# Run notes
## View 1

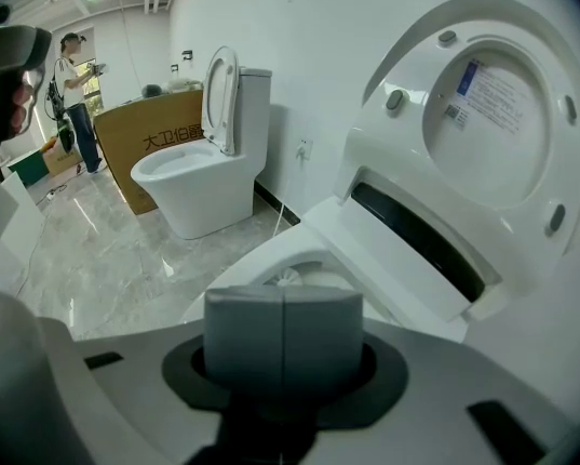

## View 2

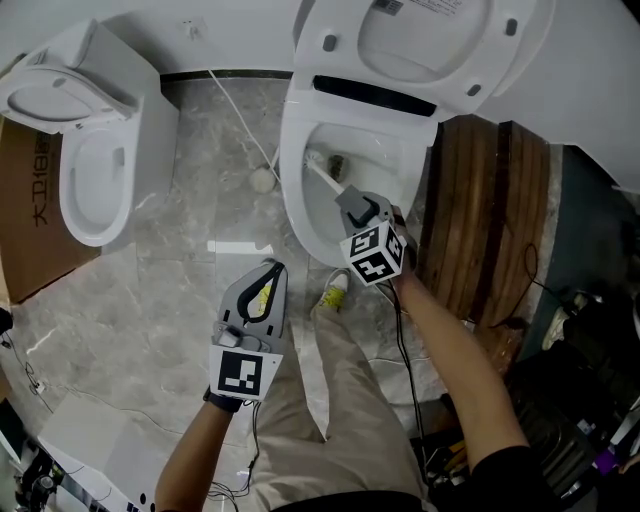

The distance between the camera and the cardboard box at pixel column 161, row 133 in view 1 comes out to 64 centimeters.
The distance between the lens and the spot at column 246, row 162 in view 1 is 64 centimeters.
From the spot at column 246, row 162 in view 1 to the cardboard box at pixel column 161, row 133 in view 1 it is 54 centimeters.
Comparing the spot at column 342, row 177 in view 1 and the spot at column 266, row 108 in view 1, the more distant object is the spot at column 266, row 108 in view 1.
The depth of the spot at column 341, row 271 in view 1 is 37 centimeters.
